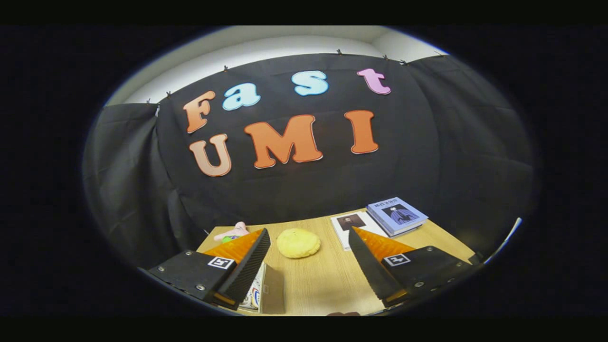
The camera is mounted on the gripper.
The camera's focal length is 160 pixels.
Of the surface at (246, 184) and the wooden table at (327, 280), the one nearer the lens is the wooden table at (327, 280).
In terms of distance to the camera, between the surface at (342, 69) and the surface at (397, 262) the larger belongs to the surface at (342, 69).
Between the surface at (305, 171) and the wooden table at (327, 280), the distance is 24 in.
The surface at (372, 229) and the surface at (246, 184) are 27 in apart.
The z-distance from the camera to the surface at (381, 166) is 33 in.
